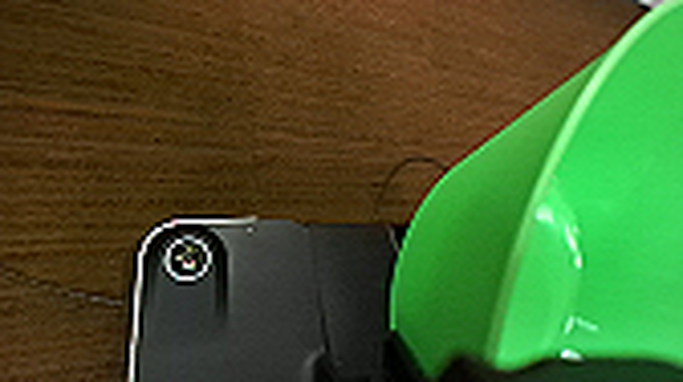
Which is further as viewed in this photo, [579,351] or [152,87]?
[152,87]

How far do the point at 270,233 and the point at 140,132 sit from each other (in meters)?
0.453

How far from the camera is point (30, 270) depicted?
2.053 ft

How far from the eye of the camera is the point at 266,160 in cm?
88.7

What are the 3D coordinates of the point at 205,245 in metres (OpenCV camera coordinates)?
(-0.174, 0.071, 0.473)

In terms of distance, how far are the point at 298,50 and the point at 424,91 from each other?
43.0 centimetres

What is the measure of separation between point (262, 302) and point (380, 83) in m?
0.827

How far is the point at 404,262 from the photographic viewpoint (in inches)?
5.85

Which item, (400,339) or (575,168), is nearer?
(400,339)

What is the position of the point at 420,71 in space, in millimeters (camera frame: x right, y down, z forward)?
(263, -397, 1217)

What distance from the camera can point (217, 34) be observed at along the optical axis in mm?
930

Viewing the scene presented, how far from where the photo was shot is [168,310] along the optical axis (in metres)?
0.429

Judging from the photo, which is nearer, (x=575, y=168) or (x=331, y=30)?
(x=575, y=168)

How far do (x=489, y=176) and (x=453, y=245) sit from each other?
25 millimetres

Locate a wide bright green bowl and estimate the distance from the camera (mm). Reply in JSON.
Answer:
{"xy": [571, 225], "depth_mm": 176}

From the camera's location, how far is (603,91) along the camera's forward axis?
0.488ft

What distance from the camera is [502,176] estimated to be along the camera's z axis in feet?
0.367

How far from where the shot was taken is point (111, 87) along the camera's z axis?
2.570 feet
